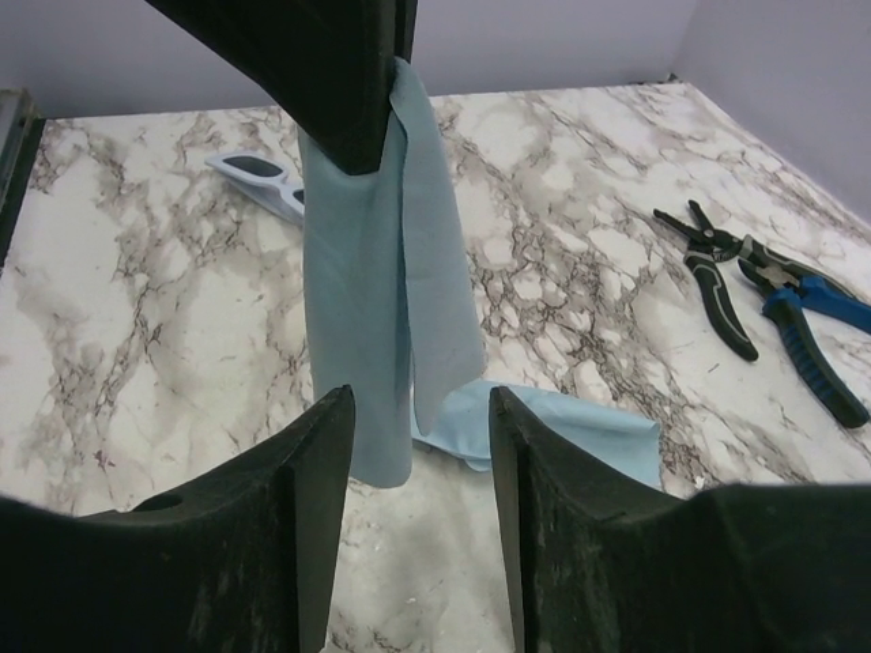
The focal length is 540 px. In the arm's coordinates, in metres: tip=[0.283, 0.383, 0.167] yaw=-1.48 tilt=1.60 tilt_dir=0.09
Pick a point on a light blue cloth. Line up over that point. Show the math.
Light blue cloth: at (391, 320)
Going straight down, the gripper lands at: (406, 481)
Error right in the picture ~ -0.010 m
Error up in the picture ~ 0.015 m
Picture right, in the arm's axes = (cos(yaw), sin(yaw)) = (cos(-1.48), sin(-1.48)) = (0.091, -0.996)
Picture up, in the arm's axes = (-sin(yaw), cos(yaw)) = (0.996, 0.091)
Move = error right * picture right + error up * picture up = -0.010 * (0.091, -0.996) + 0.015 * (0.996, 0.091) = (0.014, 0.011) m
Target = tip + move = (0.283, 0.383) + (0.014, 0.011) = (0.297, 0.394) m
Length of the move = sqrt(0.014**2 + 0.011**2) = 0.018 m
Lined up already (within 0.02 m)? 0.018 < 0.02, so yes
